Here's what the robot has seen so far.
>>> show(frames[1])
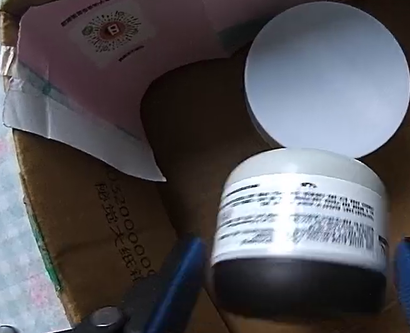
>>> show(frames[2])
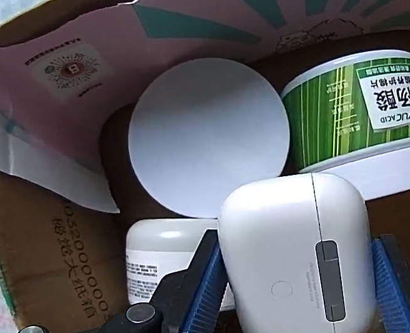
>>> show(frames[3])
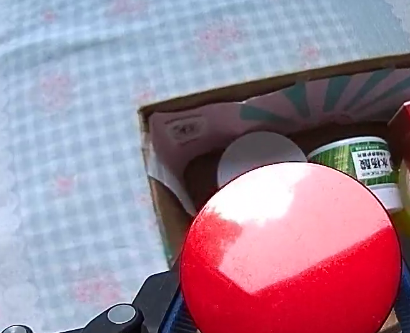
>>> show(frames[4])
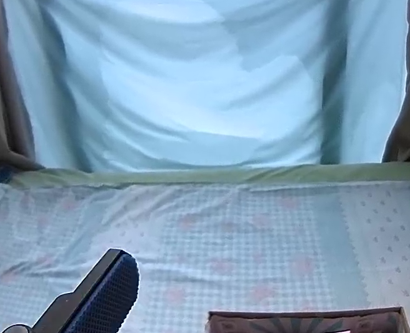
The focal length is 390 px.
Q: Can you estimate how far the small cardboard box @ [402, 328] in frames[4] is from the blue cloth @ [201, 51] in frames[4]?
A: 91.9 cm
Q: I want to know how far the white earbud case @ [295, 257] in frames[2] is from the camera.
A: 9.6 cm
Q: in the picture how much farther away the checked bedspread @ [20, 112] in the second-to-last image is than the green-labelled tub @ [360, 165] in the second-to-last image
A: 10.1 cm
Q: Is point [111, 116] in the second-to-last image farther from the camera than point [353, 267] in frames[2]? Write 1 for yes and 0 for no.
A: 1
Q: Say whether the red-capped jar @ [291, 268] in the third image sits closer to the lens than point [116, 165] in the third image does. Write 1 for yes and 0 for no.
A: 1
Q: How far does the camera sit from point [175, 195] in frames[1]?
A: 19.0 cm
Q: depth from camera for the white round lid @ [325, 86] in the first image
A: 14.2 cm
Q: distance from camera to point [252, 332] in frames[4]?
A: 59.7 cm
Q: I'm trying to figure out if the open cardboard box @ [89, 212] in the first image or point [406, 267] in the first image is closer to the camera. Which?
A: Point [406, 267] in the first image
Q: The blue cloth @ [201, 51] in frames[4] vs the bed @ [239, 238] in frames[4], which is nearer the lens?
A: The bed
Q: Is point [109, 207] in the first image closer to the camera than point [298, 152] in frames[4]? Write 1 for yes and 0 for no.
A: 1
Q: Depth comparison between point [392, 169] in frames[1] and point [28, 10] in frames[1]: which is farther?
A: Point [392, 169] in frames[1]
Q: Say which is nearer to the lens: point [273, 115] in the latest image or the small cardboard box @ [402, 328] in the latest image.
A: The small cardboard box @ [402, 328] in the latest image
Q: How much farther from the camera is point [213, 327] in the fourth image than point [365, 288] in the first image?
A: 49.2 cm
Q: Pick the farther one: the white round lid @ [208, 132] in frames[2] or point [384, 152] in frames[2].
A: The white round lid @ [208, 132] in frames[2]
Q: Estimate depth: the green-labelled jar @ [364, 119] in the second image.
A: 13.0 cm
